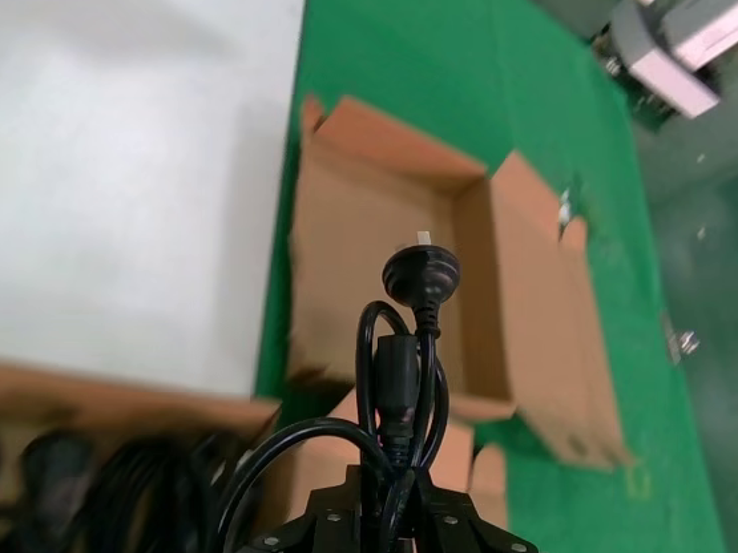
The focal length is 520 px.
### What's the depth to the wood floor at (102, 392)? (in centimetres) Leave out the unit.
wood floor not visible

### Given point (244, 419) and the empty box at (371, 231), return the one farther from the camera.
empty box at (371, 231)

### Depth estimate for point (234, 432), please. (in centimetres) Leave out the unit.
31.1

